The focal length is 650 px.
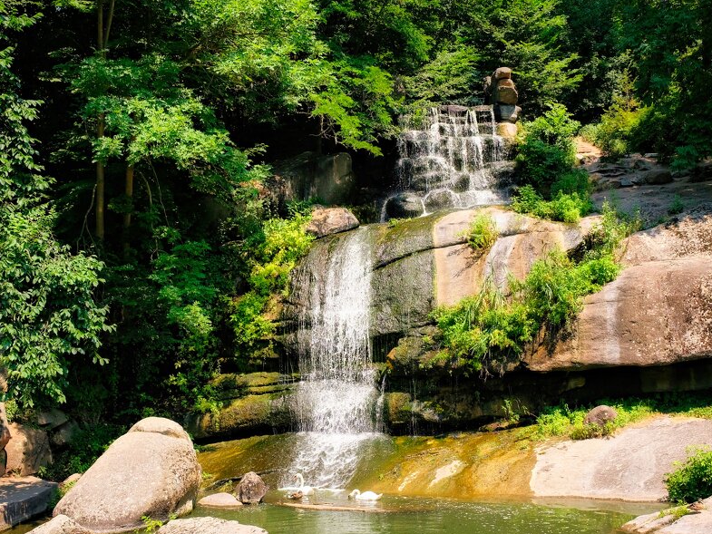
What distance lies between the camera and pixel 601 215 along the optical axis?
16050 millimetres

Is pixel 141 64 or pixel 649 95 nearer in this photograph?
pixel 141 64

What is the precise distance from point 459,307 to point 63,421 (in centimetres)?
937

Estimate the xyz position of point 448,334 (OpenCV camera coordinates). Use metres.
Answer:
(2.02, 1.46, 14.16)

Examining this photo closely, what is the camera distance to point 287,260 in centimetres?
1795

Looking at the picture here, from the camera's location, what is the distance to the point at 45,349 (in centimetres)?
1210

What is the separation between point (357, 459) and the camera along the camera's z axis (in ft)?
44.3

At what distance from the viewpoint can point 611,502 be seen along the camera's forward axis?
1024cm

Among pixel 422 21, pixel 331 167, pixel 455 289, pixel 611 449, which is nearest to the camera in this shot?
pixel 611 449

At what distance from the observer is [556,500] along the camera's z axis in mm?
10748

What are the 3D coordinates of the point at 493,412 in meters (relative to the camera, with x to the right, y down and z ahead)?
(3.00, 3.17, 14.06)

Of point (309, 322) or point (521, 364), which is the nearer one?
point (521, 364)

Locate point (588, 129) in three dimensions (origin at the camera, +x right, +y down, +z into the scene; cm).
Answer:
(879, -521, 2445)

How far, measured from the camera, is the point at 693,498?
9447mm

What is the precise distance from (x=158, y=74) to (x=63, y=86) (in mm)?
4982

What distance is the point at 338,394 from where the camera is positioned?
15171 mm

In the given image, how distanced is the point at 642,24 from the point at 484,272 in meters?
8.75

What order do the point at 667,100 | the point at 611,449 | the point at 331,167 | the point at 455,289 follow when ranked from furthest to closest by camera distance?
the point at 331,167, the point at 667,100, the point at 455,289, the point at 611,449

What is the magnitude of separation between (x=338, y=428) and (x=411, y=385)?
193 centimetres

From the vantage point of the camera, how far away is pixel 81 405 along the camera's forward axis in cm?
1559

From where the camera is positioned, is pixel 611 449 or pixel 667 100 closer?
pixel 611 449

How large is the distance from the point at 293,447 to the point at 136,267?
6186mm

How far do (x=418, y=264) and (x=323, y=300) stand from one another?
2.65 m
